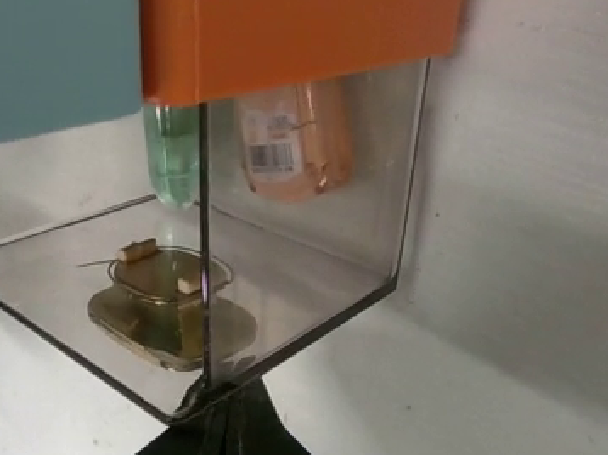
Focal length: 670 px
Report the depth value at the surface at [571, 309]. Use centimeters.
Roughly 13.5 cm.
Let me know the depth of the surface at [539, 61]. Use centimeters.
I'd estimate 12.7 cm.
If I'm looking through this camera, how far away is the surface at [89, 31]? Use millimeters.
Close to 68 mm.
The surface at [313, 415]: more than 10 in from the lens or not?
No.
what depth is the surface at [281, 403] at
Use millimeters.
199 mm or so.
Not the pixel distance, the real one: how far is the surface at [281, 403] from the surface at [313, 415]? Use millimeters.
The distance is about 13 mm.
